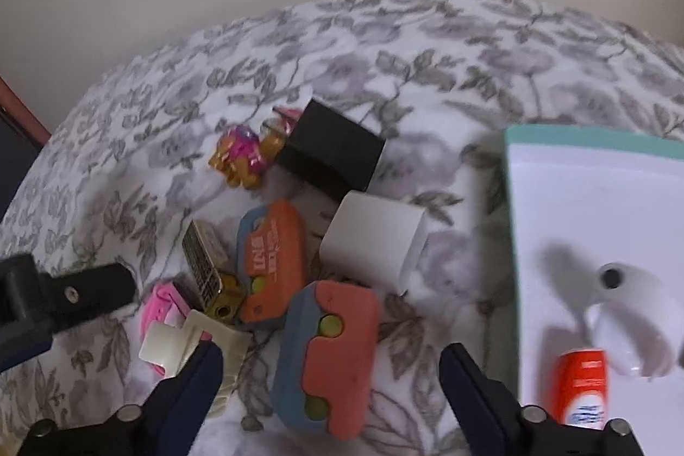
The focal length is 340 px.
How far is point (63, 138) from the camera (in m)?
0.473
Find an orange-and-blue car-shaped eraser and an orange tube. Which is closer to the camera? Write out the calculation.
Orange-and-blue car-shaped eraser: at (329, 361), depth ≈ 13.5 cm
Orange tube: at (582, 382), depth ≈ 9.8 cm
Comparison: 9.8 < 13.5
Closer to the camera: orange tube
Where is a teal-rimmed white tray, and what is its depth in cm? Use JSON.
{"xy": [592, 137], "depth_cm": 13.5}
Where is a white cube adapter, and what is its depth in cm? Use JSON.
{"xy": [376, 247], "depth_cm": 14.9}
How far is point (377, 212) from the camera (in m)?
0.157
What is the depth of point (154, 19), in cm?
45.3
